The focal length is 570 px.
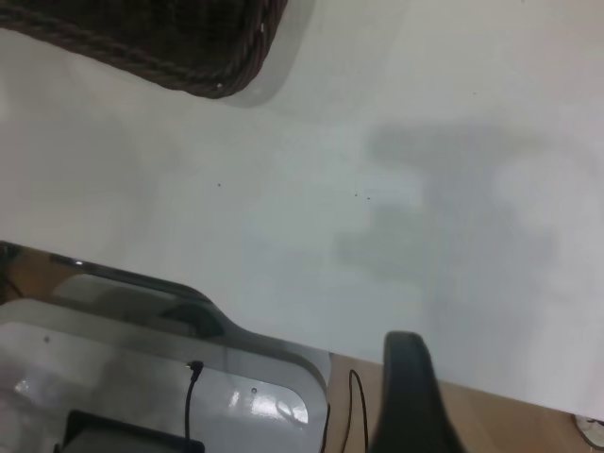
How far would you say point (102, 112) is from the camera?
451 mm

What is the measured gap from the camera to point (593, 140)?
1.376 feet

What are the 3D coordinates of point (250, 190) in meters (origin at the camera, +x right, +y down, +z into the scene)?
(-0.036, -0.032, 0.448)

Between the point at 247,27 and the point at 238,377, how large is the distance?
528mm

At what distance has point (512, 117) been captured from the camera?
0.422 meters

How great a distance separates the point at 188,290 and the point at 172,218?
66 mm

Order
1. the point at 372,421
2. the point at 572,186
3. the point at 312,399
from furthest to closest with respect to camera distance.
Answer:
the point at 372,421 > the point at 312,399 > the point at 572,186

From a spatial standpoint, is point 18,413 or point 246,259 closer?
point 246,259

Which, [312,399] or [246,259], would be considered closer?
[246,259]

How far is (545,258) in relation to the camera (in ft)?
1.422

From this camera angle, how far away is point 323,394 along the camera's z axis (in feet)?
2.556

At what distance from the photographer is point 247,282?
0.458m

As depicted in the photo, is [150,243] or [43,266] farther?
[43,266]

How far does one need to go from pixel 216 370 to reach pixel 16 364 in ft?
0.918

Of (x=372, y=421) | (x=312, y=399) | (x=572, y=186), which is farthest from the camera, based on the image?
(x=372, y=421)

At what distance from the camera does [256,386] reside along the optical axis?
757 millimetres

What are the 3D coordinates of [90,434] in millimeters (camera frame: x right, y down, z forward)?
(-272, 268, 764)

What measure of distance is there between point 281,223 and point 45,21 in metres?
0.210

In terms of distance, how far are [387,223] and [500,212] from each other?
0.275ft

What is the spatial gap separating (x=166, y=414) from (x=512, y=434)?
0.744 metres

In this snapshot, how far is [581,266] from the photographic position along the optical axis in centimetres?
43.2

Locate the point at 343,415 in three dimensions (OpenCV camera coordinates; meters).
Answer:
(0.105, 0.419, 1.307)

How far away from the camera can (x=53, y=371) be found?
31.04 inches
